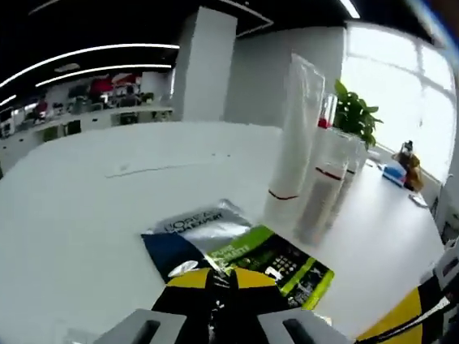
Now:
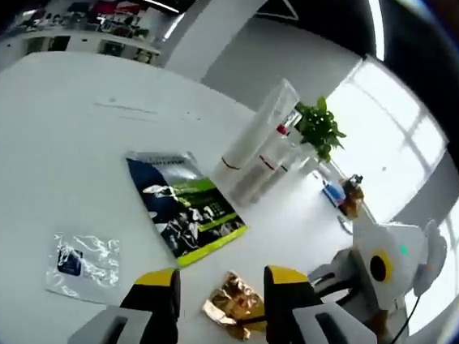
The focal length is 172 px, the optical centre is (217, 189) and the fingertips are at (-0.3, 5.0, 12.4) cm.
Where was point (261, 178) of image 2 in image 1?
[330, 197]
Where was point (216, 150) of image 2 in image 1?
[259, 183]
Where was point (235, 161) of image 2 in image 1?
[287, 189]
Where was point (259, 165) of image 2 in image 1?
[319, 180]
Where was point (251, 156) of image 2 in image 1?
[304, 173]
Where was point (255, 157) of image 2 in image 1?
[311, 172]
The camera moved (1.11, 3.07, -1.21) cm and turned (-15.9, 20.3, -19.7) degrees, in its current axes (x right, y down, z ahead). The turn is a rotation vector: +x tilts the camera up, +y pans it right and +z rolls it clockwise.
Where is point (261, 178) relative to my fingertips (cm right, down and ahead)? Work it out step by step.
Same point in image 1: (330, 197)
Lens distortion: too large to triangulate
Estimated depth ~ 23.9 cm
Right of the camera = (x - centre x) * depth / focal length = (261 - 217) * 23.9 / 172 = 6.1 cm
Down from the camera = (y - centre y) * depth / focal length = (178 - 189) * 23.9 / 172 = -1.5 cm
Offset = (right, down, depth) - fingertips = (6.1, -1.5, 23.9) - (-0.3, 5.0, 12.4) = (6.4, -6.5, 11.5) cm
Between the fingers? no
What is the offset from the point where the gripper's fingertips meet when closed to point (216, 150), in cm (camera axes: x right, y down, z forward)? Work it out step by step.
Same point in image 1: (259, 183)
Lens distortion: too large to triangulate
Estimated depth ~ 34.8 cm
Right of the camera ~ -0.2 cm
Down from the camera ~ -8.1 cm
Offset = (right, down, depth) - fingertips = (-0.2, -8.1, 34.8) - (-0.3, 5.0, 12.4) = (0.1, -13.1, 22.4) cm
Between the fingers? no
